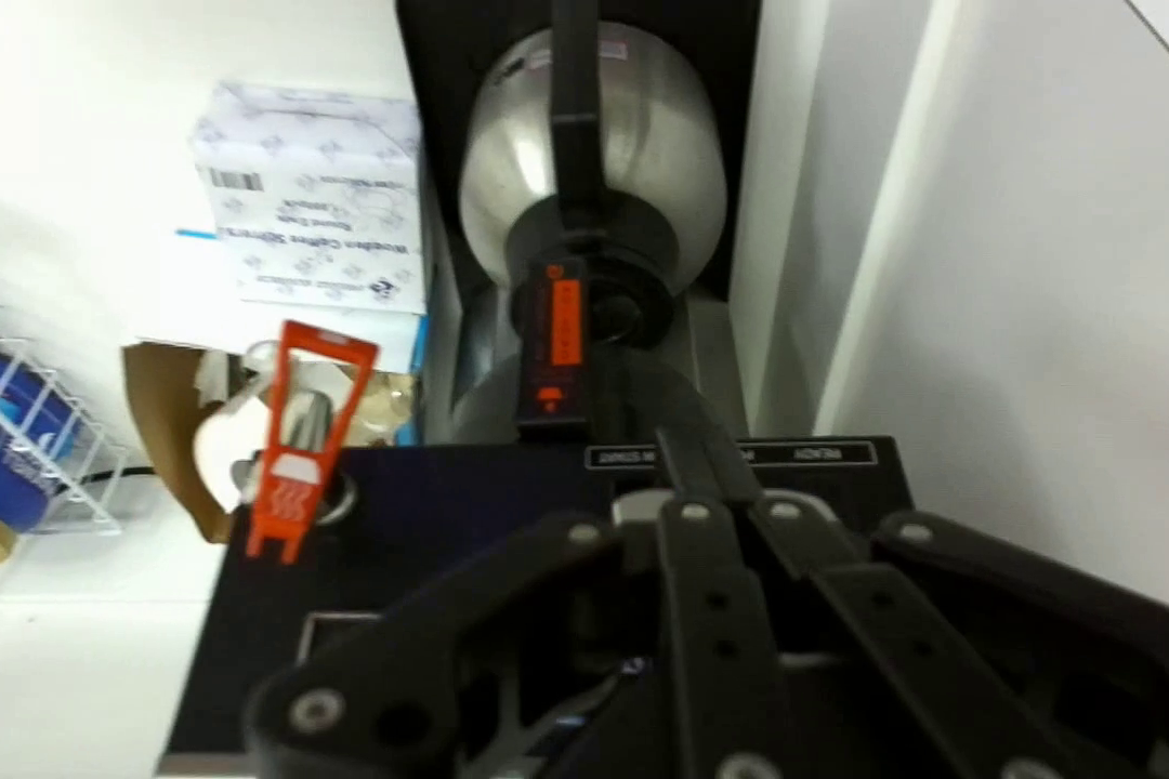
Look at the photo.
Query: What's the distance from my viewpoint to the white box @ x=307, y=153?
[A] 0.506 metres [B] 0.232 metres
Result: [A]
Query: I'd like to know the width of the white box @ x=307, y=153.
[A] 0.140 metres [B] 0.299 metres [C] 0.066 metres
Result: [A]
